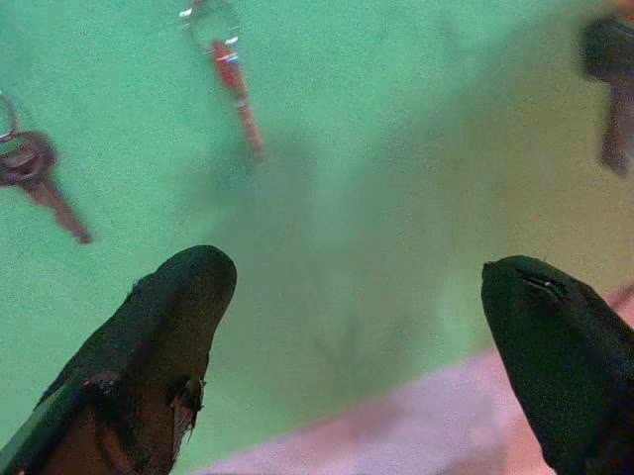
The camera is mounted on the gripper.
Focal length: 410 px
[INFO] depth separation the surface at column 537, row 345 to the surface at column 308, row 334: 16 centimeters
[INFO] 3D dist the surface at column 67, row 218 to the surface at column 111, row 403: 12 centimeters
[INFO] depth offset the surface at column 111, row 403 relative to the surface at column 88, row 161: -9 centimeters
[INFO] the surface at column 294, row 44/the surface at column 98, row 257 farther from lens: the surface at column 98, row 257
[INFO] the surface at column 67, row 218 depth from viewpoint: 16 centimeters
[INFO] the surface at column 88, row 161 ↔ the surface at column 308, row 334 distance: 14 centimeters
